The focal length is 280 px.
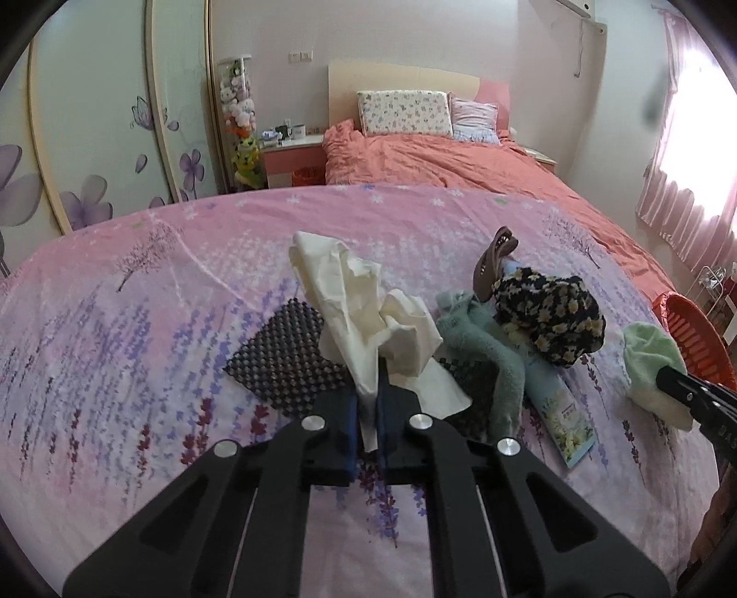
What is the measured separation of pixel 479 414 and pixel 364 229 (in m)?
0.222

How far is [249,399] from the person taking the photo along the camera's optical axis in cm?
15.8

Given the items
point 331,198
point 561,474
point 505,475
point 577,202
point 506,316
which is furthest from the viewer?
point 577,202

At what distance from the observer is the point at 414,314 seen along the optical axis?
115 mm

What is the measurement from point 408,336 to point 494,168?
5.380ft

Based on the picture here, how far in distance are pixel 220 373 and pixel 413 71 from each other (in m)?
2.312

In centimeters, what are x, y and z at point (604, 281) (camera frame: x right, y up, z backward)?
(29.6, 2.3, -25.9)

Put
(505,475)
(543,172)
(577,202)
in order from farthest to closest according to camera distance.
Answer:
1. (543,172)
2. (577,202)
3. (505,475)

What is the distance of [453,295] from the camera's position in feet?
0.661

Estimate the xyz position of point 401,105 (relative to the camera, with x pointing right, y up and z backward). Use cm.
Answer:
(24.9, 137.8, -164.3)

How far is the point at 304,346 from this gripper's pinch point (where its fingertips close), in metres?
0.072

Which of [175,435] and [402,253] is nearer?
[175,435]

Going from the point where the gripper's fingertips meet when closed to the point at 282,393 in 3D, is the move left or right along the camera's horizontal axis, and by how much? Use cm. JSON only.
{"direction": "left", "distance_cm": 5.2}

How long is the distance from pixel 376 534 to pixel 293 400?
0.300ft

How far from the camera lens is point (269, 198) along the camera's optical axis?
1.184ft

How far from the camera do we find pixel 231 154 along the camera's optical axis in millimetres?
1835

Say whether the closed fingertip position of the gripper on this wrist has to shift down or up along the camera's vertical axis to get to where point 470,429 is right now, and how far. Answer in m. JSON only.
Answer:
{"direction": "down", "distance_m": 0.036}

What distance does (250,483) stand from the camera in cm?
5.7

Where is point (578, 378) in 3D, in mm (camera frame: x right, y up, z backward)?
(165, -61, -169)

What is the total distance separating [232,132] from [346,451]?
226.6 centimetres

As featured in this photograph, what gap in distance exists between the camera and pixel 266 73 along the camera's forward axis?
1492 millimetres

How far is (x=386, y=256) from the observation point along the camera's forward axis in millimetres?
265

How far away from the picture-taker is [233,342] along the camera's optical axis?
0.188 meters

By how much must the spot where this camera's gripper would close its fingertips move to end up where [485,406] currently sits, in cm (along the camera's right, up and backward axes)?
(6.7, -2.5, -1.0)

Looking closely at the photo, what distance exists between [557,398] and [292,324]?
192 millimetres

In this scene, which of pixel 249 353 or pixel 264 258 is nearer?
pixel 249 353
